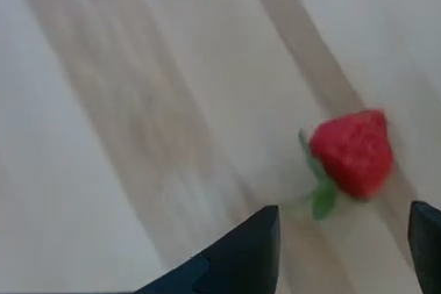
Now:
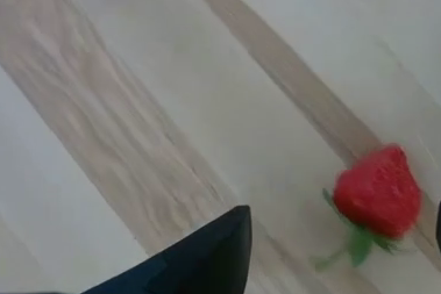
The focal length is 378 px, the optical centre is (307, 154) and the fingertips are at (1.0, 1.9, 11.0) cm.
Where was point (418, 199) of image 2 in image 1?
[388, 163]
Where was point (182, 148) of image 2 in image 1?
[168, 71]
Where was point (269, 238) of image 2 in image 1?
[234, 172]
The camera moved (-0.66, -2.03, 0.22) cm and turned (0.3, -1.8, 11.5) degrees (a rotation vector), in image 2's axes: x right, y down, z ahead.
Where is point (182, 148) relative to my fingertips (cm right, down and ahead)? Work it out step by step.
In image 1: (168, 71)
Lens distortion: small
With the camera's turn undone = (168, 71) rotated by (-0.3, 1.8, -11.5) degrees = (168, 102)
Shift in y = 102 - 148 = -46 px
Pixels from centre = 102 - 154 = -52 px
Depth = (focal length · move down - pixels from centre · move ahead) / shift = (378 · (-2.03) - (-52) · 0.22) / (-46) = (-767.34 - (-11.44)) / (-46) = -755.9 / (-46) = 16.4 cm
Right of the camera = (x - centre x) · depth / focal length = (182 - 307) · 16.4 / 378 = -5.4 cm
Down from the camera = (y - centre y) · depth / focal length = (148 - 154) · 16.4 / 378 = -0.3 cm
Offset = (right, down, depth) - fingertips = (-5.4, -0.3, 16.4) - (1.0, 1.9, 11.0) = (-6.4, -2.2, 5.4) cm
Would closing now pinch that exact spot? no
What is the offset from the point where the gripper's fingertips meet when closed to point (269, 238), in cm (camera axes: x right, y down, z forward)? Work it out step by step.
In image 1: (234, 172)
Lens distortion: small
With the camera's turn undone = (234, 172) rotated by (-0.3, 1.8, -11.5) degrees = (251, 187)
Shift in y = 187 - 238 = -51 px
Pixels from centre = 187 - 154 = 33 px
Depth = (focal length · move down - pixels from centre · move ahead) / shift = (378 · (-2.03) - 33 · 0.22) / (-51) = (-767.34 - 7.26) / (-51) = -774.6 / (-51) = 15.2 cm
Right of the camera = (x - centre x) · depth / focal length = (269 - 307) · 15.2 / 378 = -1.5 cm
Down from the camera = (y - centre y) · depth / focal length = (238 - 154) · 15.2 / 378 = 3.4 cm
Offset = (right, down, depth) - fingertips = (-1.5, 3.4, 15.2) - (1.0, 1.9, 11.0) = (-2.5, 1.5, 4.2) cm
Would closing now pinch that exact spot? no
